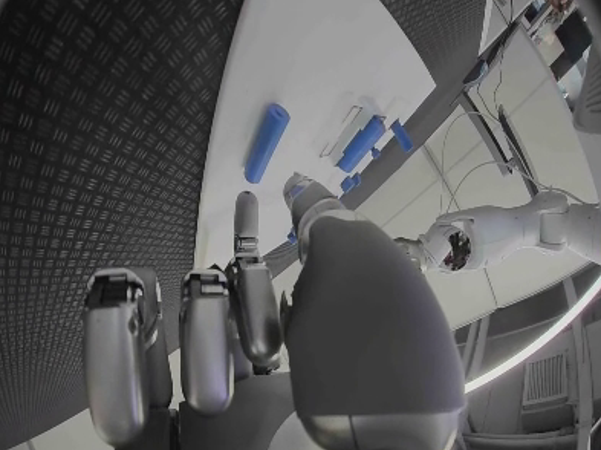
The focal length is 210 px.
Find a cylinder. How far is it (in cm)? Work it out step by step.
Position in the image: (266, 143)
Endpoints: (246, 179), (281, 106)
Apparent size = sqrt((281 - 246)**2 + (179 - 106)**2) = 81 px
Actual size ~ 5.0 cm
Distance from the camera = focal length * actual size / apparent size = 210 * 5.0 / 81 = 13.0 cm
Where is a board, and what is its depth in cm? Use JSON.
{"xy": [306, 26], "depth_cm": 8.2}
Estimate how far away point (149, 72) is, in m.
0.059
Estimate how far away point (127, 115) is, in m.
0.066
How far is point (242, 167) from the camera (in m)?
0.148
